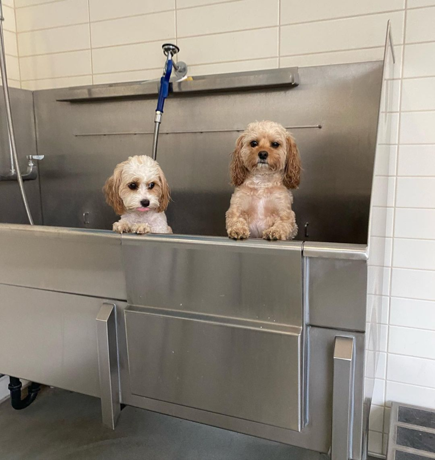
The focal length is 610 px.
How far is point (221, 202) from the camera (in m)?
2.206
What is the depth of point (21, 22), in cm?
249.4
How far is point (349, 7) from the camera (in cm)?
201.7
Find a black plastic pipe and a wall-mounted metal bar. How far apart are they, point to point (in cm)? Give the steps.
Black plastic pipe: pixel (17, 393), depth ≈ 227.3 cm
Wall-mounted metal bar: pixel (194, 132), depth ≈ 220.1 cm
Offset across the image ≈ 115.8 cm
Depth offset = 227.3 - 220.1 = 7.2 cm
Total distance = √(offset across the image² + depth offset²) = √(115.8² + 7.2²) = 116.0 cm
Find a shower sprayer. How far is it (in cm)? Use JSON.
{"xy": [165, 87], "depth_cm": 212.4}
